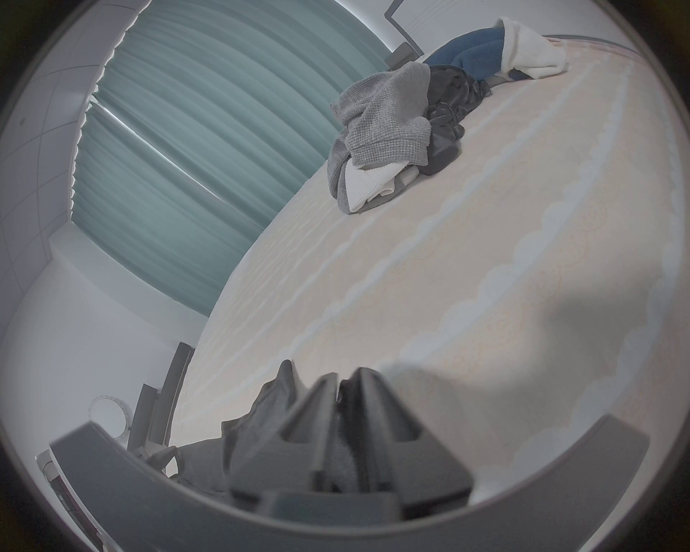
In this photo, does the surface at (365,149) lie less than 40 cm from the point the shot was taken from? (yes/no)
Yes

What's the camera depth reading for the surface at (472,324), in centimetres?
8.5

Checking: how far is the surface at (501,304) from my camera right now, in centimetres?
7.8

